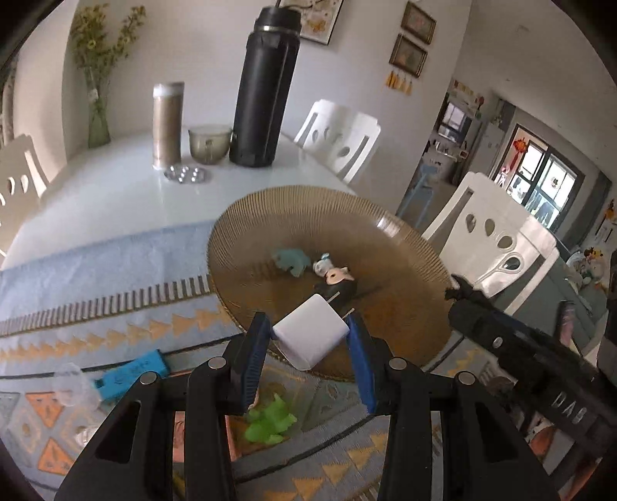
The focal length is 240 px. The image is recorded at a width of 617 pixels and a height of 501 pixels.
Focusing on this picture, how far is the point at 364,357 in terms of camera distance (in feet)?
0.266

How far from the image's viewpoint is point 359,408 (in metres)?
0.185

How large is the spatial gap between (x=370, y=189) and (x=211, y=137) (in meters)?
1.207

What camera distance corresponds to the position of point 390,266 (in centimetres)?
30.8

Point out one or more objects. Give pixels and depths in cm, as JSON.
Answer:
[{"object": "white square plug block", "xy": [309, 335], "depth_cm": 10.2}, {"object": "teal toy", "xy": [289, 260], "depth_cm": 28.1}, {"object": "little doll", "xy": [336, 272], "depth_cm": 26.2}, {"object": "big round brown ribbed dish", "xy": [386, 231], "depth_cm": 31.7}]

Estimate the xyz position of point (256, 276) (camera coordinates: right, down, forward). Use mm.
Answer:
(-56, 21, 265)

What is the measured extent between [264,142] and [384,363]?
492mm

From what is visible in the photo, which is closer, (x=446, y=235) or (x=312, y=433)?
(x=312, y=433)

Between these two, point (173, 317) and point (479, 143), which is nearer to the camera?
point (173, 317)

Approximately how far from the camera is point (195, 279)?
25.2 centimetres

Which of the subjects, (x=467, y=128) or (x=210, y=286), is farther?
(x=467, y=128)

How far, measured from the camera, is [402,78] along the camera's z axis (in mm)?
920

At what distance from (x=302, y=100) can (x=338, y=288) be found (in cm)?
92.6

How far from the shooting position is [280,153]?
631mm

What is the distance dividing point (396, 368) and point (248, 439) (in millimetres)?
153

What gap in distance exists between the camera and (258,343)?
0.303 feet

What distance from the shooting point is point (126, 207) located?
313mm

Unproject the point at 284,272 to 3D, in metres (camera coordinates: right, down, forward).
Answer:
(-0.026, 0.019, 0.287)
